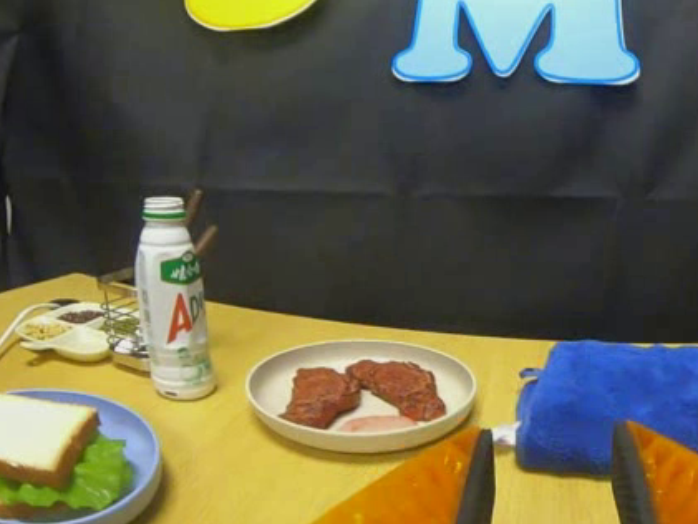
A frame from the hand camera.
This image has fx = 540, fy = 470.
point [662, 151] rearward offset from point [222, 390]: 10cm
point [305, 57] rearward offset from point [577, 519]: 46cm
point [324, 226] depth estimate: 78cm
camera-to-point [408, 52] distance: 71cm
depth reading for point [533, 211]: 69cm
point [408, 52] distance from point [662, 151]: 39cm
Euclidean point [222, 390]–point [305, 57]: 53cm
